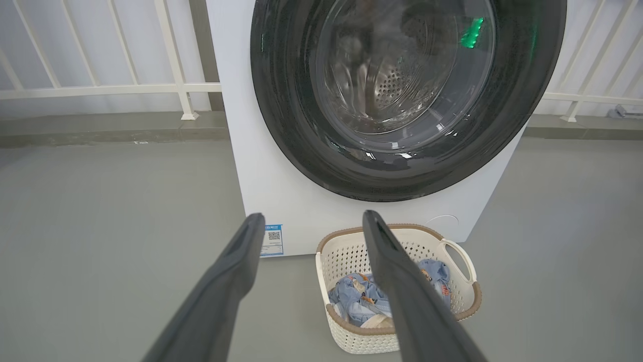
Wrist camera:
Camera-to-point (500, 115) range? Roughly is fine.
Seen from the camera, point (500, 115) lies at a depth of 43 centimeters.
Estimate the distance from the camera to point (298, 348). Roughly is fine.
The distance from the camera to point (298, 348) comes out to 47 centimeters.
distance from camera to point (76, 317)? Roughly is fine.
The camera sees point (76, 317) at a depth of 49 centimeters.
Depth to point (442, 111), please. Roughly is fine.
Measured from the camera, point (442, 111) is 48 centimeters away.
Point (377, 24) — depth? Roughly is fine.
The distance from the camera to point (377, 24) comes out to 39 centimeters.
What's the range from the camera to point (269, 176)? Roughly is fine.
Relative to the camera, point (269, 176) sits at a depth of 48 centimeters.
